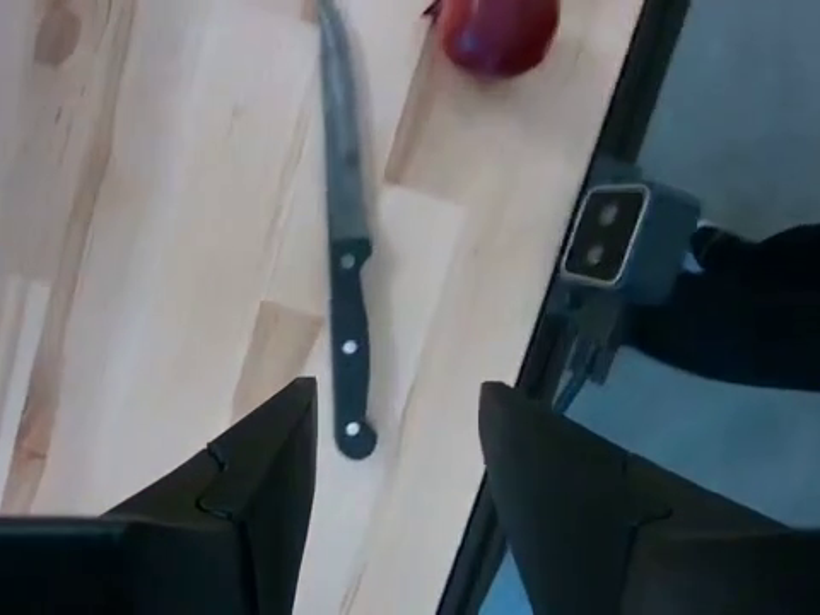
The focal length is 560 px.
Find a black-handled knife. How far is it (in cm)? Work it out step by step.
Location: (345, 325)
Endpoints: (329, 230), (369, 228)
Size in pixels = √((369 − 329)² + (230 − 228)²) = 40 px
True size ≈ 1.9 cm
Distance from the camera = focal length × true size / size in pixels = 560 × 1.9 / 40 = 26.6 cm
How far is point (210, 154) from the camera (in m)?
0.252
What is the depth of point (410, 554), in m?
0.293
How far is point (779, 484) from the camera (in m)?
1.246
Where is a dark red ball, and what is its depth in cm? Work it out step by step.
Location: (497, 28)
Endpoints: (438, 39), (552, 39)
Size in pixels = 552 − 438 = 114 px
True size ≈ 4.6 cm
Distance from the camera = focal length × true size / size in pixels = 560 × 4.6 / 114 = 22.6 cm
